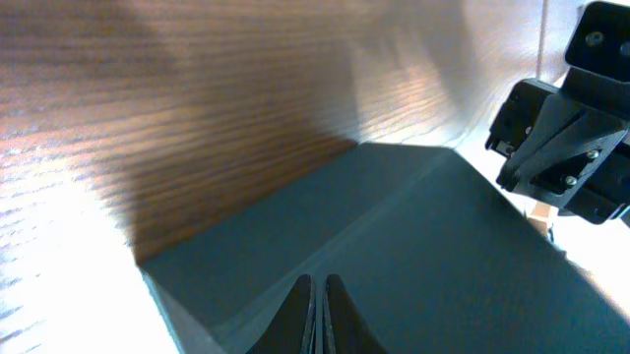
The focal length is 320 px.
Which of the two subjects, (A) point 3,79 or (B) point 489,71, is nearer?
(A) point 3,79

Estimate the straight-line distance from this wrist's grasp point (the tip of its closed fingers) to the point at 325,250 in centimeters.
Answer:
5.9

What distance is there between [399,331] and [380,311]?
1.0 cm

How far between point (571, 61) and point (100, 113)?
10.77 inches

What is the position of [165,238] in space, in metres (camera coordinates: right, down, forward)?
(-0.084, 0.034, 0.175)

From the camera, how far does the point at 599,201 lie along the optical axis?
0.212m

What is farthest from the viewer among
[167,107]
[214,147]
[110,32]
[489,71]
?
[489,71]

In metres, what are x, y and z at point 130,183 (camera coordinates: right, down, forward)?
(-0.093, 0.003, 0.158)

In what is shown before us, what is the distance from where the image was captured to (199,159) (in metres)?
0.182

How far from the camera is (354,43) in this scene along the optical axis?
266 mm

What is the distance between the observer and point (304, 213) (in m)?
0.191

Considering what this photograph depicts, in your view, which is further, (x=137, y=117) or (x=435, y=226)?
(x=435, y=226)

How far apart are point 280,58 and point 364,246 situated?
135mm

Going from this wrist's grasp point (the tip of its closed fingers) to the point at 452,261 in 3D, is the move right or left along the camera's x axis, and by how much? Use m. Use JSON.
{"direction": "right", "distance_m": 0.068}

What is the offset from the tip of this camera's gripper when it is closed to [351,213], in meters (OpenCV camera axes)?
(0.020, -0.013, 0.084)

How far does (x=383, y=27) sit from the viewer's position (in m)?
0.291

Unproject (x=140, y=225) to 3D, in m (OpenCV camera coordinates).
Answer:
(-0.092, 0.025, 0.165)

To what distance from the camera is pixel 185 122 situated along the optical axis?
0.569 feet

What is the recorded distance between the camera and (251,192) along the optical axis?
213mm

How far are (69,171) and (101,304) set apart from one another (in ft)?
0.222

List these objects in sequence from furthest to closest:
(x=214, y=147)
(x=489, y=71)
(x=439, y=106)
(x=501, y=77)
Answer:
(x=501, y=77) → (x=489, y=71) → (x=439, y=106) → (x=214, y=147)

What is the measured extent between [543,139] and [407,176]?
8.5 cm

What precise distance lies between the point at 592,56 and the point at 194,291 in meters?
0.262

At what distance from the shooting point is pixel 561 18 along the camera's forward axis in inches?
35.37

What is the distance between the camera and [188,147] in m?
0.177

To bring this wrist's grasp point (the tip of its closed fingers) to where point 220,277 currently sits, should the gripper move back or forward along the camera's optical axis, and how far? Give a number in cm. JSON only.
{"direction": "forward", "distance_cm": 5.1}

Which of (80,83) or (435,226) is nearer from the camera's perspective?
(80,83)
